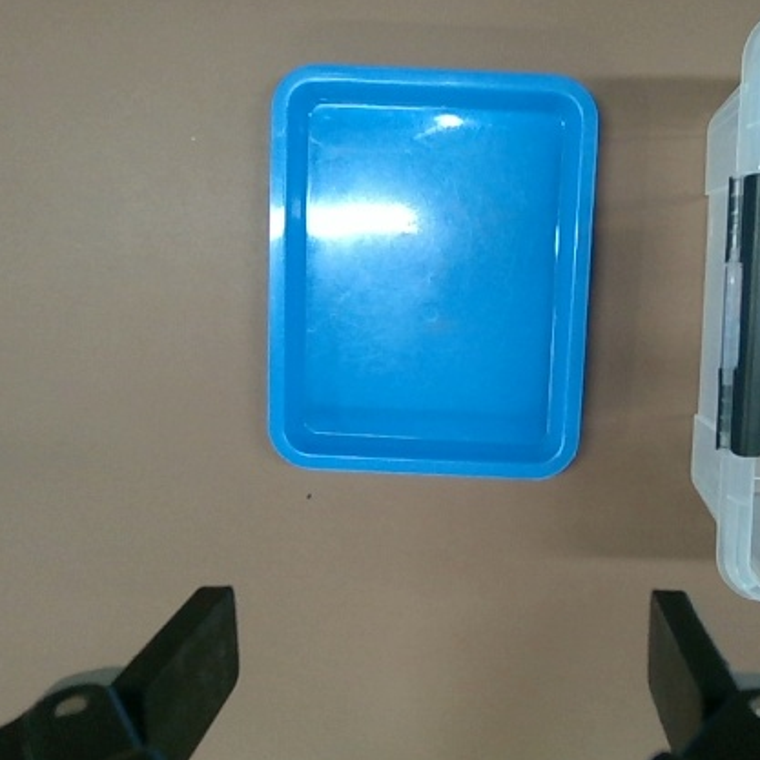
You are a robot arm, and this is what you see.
the blue tray @ [434, 192] measured width: 26.3 centimeters
the blue tray @ [434, 192] depth from viewpoint: 60.1 centimeters
